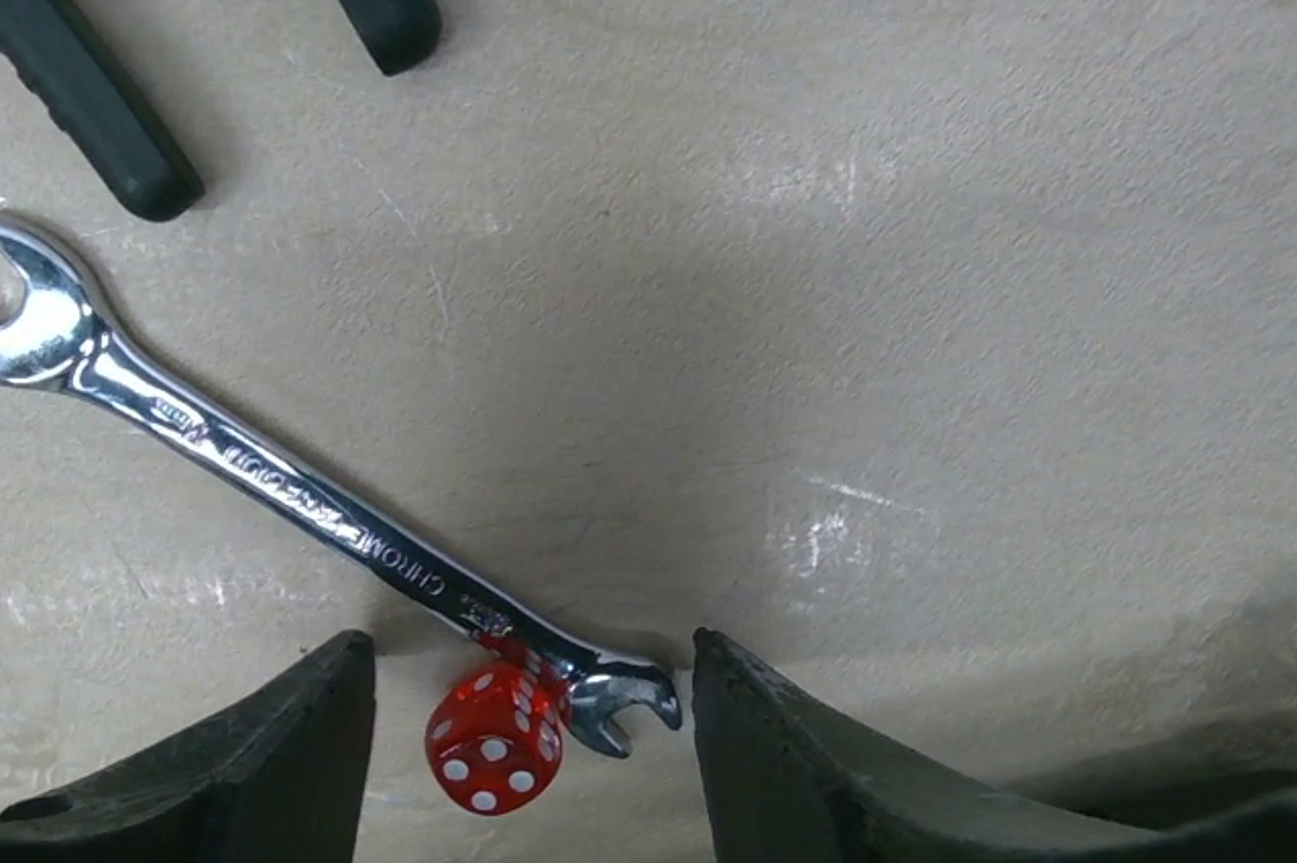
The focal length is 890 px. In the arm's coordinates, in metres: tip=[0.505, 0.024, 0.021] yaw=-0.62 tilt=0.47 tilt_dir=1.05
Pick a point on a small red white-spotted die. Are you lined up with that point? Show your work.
Small red white-spotted die: pixel (495, 748)
Spot straight below the gripper: (535, 653)
Offset right in the image: about -0.005 m
Offset up in the image: about -0.010 m
Image right, in the arm's axes = (cos(yaw), sin(yaw)) = (cos(-0.62), sin(-0.62)) = (0.814, -0.581)
Image up, in the arm's axes = (-sin(yaw), cos(yaw)) = (0.581, 0.814)
Move = offset right * image right + offset up * image up = -0.005 * (0.814, -0.581) + (-0.010) * (0.581, 0.814) = (-0.010, -0.005) m
New position = tip + move = (0.505, 0.024) + (-0.010, -0.005) = (0.495, 0.019) m
Length of the move = sqrt((-0.010)^2 + (-0.005)^2) = 0.011 m
Lined up (within 0.02 m)? 0.011 < 0.02, so yes
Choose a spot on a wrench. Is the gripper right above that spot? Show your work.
Wrench: pixel (58, 351)
Spot straight below the gripper: (535, 653)
Offset right in the image: about -0.071 m
Offset up in the image: about 0.051 m
Image right, in the arm's axes = (cos(yaw), sin(yaw)) = (cos(-0.62), sin(-0.62)) = (0.814, -0.581)
Image up, in the arm's axes = (-sin(yaw), cos(yaw)) = (0.581, 0.814)
Move = offset right * image right + offset up * image up = -0.071 * (0.814, -0.581) + 0.051 * (0.581, 0.814) = (-0.028, 0.083) m
New position = tip + move = (0.505, 0.024) + (-0.028, 0.083) = (0.477, 0.107) m
Length of the move = sqrt((-0.028)^2 + 0.083^2) = 0.088 m
Lined up (within 0.02 m)? 0.088 >= 0.02, so no
